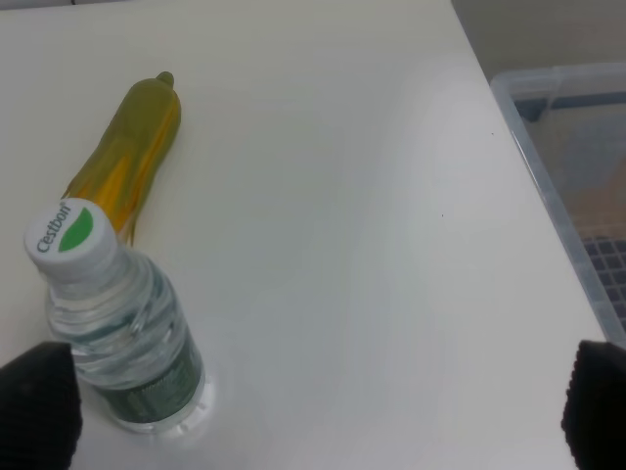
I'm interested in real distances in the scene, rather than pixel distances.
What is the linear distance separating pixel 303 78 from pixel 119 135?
0.196m

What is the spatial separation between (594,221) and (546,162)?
5.88 inches

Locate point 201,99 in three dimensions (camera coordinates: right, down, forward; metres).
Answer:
(-0.103, -0.124, 0.546)

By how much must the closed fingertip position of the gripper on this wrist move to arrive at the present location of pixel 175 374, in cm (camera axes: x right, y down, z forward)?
(-7.7, 4.4, 20.0)

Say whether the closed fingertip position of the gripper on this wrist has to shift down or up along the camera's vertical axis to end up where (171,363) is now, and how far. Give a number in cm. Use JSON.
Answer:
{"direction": "down", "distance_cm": 3.6}

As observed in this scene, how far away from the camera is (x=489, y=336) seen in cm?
41.0

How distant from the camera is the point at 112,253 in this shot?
9.84 inches

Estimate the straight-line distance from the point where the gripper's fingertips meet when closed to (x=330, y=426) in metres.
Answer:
0.267

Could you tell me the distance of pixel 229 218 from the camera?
466 mm

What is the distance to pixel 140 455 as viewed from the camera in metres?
0.360

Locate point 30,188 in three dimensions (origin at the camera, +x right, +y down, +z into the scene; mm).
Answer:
(-227, -38, 480)

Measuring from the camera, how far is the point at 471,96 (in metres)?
0.553

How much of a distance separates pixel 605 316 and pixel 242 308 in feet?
0.834

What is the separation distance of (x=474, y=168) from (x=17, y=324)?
36.7cm

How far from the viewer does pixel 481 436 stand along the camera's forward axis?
0.370 metres

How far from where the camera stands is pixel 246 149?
0.510 m

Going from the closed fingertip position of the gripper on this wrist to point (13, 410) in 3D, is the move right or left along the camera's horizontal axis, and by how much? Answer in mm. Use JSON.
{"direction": "left", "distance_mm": 50}

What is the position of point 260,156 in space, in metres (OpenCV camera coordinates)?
(-0.046, -0.068, 0.505)

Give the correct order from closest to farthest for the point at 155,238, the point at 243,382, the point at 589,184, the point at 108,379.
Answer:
the point at 108,379 < the point at 243,382 < the point at 155,238 < the point at 589,184

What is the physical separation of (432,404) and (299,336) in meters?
0.097

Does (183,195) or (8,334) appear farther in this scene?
(183,195)

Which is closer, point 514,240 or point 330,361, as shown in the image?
point 330,361

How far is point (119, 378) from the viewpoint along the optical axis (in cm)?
29.2

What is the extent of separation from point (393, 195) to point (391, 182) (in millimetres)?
13

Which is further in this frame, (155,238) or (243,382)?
(155,238)

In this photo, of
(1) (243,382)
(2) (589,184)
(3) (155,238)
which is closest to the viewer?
(1) (243,382)

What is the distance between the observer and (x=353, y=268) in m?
0.440
